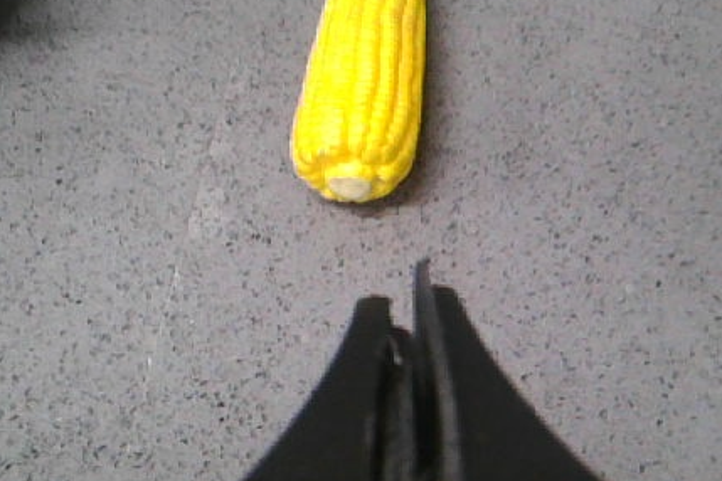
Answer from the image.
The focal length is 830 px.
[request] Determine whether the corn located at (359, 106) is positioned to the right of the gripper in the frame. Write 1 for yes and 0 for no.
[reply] 0
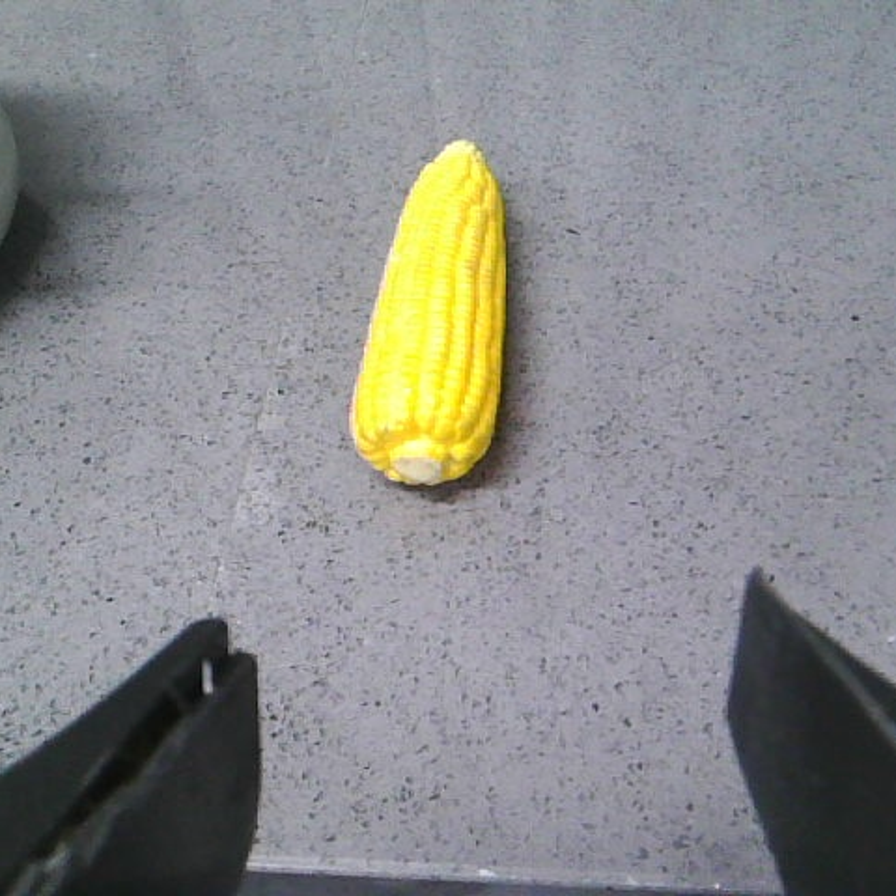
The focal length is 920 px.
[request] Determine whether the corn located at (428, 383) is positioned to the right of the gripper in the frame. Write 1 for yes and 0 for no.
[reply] 0
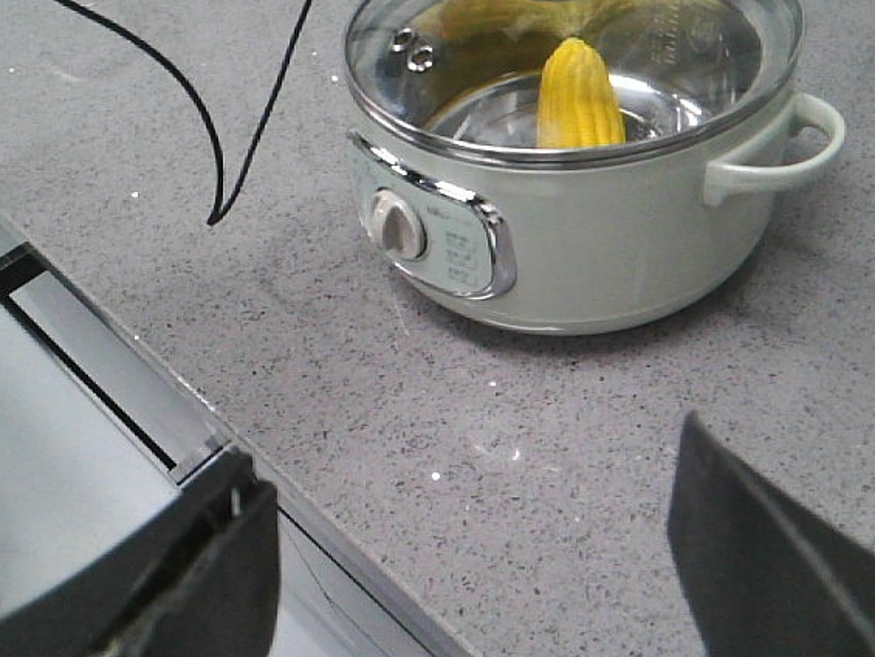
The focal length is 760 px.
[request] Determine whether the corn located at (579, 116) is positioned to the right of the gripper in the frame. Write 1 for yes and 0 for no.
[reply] 1
